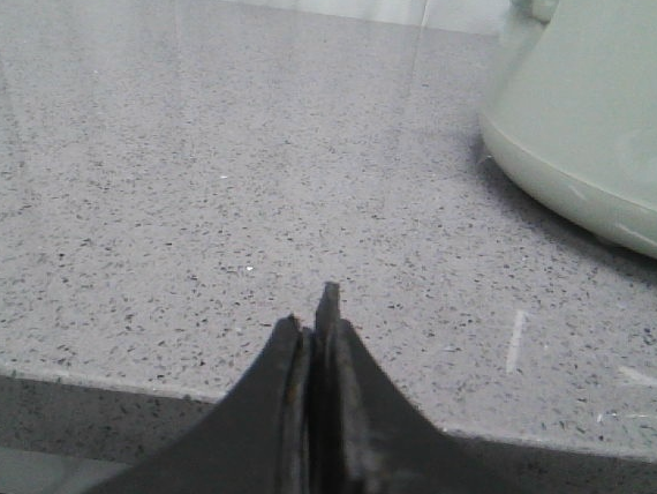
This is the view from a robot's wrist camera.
[request] Compute the depth of the spot at (74, 351) in camera coordinates.
Options: 7 inches | 13 inches
[reply] 7 inches
[request] closer one? the spot at (384, 241) / the spot at (553, 476)
Options: the spot at (384, 241) | the spot at (553, 476)
[reply] the spot at (553, 476)
[request] In three-dimensional space, how far apart are the spot at (468, 353) and the spot at (401, 474)?
Options: 1 inch | 6 inches | 2 inches | 3 inches
[reply] 6 inches
[request] I want to know how far the spot at (468, 353) is from the camera.
Options: 5 inches | 14 inches | 8 inches | 23 inches
[reply] 8 inches
[request] I'm wondering how far the spot at (553, 476) is from the spot at (74, 351).
Options: 6 inches | 4 inches | 2 inches | 3 inches
[reply] 6 inches
